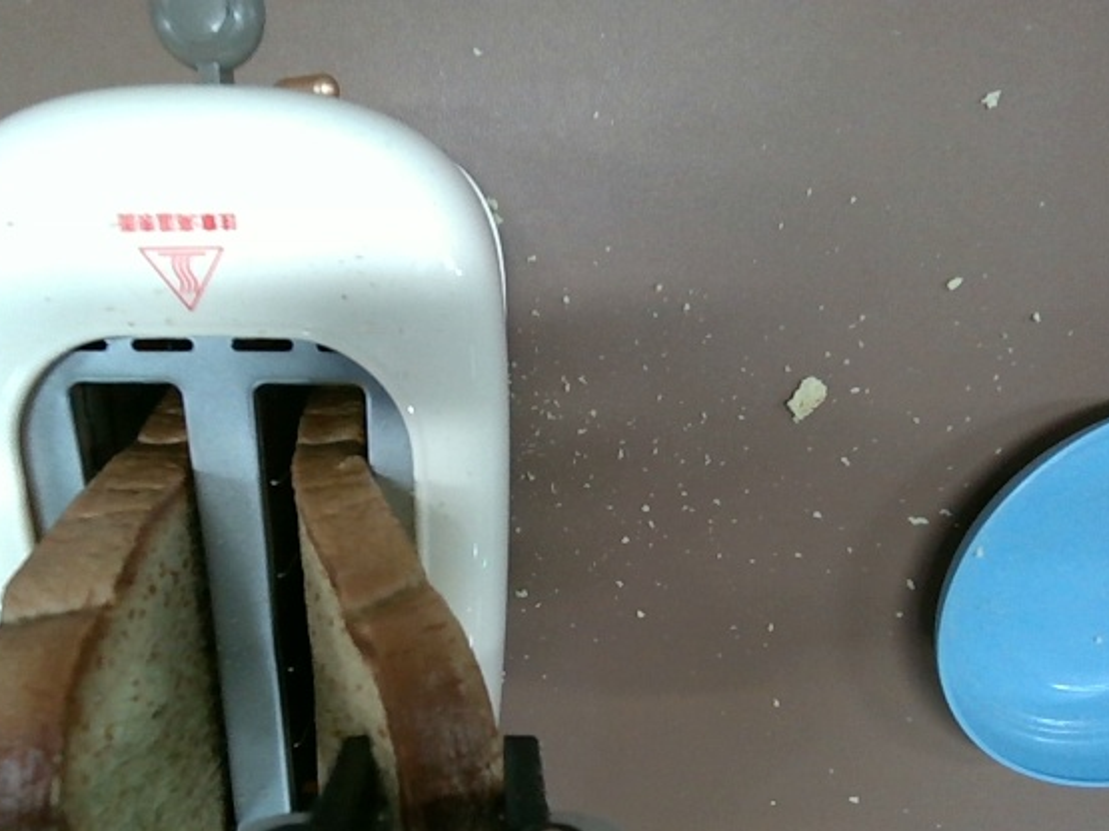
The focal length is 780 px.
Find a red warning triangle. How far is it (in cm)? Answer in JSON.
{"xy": [186, 268], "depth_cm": 16.0}
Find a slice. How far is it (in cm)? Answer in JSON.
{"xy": [398, 684], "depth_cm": 13.9}
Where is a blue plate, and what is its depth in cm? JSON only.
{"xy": [1030, 614], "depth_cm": 36.8}
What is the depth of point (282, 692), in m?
0.203
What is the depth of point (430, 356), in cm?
17.0
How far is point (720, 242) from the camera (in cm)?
31.6
